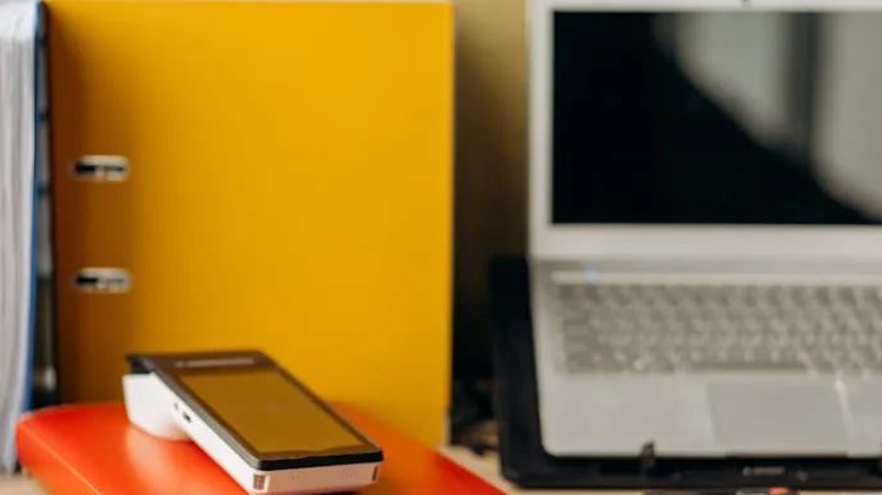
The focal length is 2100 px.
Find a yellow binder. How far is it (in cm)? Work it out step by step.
Position in the image: (255, 190)
Edge pixels: (46, 27), (449, 323)
Apparent size = sqrt((449 - 46)^2 + (323 - 27)^2) = 500 px
Actual size: about 33.7 cm
Distance = focal length * actual size / apparent size = 2100 * 33.7 / 500 = 141.5 cm
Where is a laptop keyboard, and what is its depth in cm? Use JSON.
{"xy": [760, 328], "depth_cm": 141.4}
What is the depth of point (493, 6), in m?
1.552
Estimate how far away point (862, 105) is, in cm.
146.1
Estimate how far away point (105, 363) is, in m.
1.431
